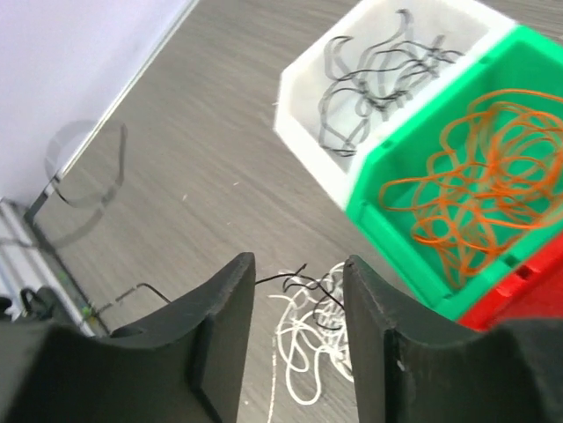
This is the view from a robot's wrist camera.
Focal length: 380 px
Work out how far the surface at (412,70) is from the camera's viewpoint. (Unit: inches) 14.3 in
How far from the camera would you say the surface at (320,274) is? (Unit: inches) 13.5 in
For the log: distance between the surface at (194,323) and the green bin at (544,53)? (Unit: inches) 11.0 in
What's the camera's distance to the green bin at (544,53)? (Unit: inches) 9.4 in
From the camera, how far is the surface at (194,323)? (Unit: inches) 3.1 in
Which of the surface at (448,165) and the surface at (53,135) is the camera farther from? the surface at (53,135)
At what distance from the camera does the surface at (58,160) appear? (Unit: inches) 25.4 in
